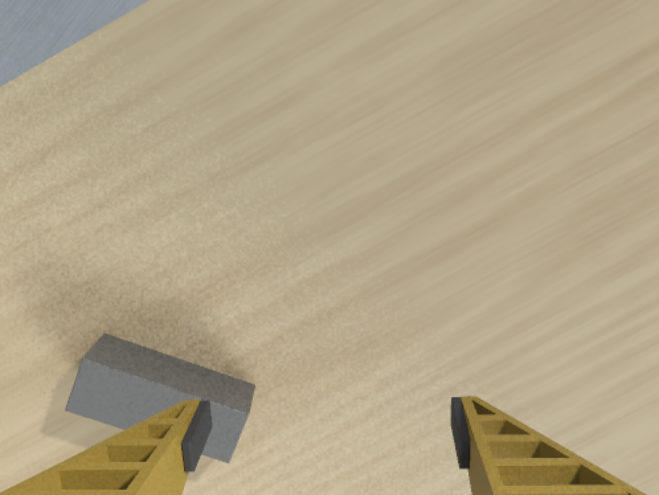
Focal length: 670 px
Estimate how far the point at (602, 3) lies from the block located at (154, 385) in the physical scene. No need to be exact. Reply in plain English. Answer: Just about 231 millimeters.
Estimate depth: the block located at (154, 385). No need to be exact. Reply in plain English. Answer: Around 263 millimeters.
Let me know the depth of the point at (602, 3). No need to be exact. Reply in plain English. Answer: Estimated at 256 millimeters.
